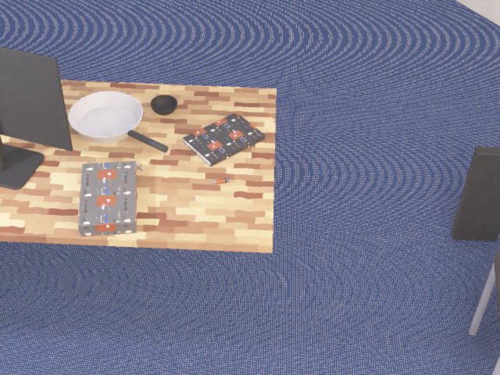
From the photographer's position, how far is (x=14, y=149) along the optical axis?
2.475 metres

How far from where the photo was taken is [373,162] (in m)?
3.787

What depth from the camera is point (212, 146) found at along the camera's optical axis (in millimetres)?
2496

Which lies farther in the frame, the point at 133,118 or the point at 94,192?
the point at 133,118

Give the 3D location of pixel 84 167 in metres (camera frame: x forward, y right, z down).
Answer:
(2.371, -0.495, -0.060)

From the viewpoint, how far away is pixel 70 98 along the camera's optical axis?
268.3 cm

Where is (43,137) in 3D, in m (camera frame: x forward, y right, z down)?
(2.285, -0.596, -0.143)

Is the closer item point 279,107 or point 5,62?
point 5,62

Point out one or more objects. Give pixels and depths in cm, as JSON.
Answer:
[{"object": "pan", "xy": [109, 118], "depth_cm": 260.6}, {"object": "book", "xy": [223, 139], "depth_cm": 252.2}]

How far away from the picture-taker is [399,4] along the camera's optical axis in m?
4.840

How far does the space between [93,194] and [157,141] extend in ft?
0.890

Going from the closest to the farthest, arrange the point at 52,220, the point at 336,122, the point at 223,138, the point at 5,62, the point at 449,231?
1. the point at 5,62
2. the point at 52,220
3. the point at 223,138
4. the point at 449,231
5. the point at 336,122

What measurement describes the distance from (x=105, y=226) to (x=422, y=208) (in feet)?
5.912

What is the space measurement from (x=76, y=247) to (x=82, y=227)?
1192mm

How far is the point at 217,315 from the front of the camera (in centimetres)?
311.9

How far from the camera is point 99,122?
2.591 m

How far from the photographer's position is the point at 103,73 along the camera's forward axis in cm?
426.2

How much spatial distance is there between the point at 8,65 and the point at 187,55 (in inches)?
91.23
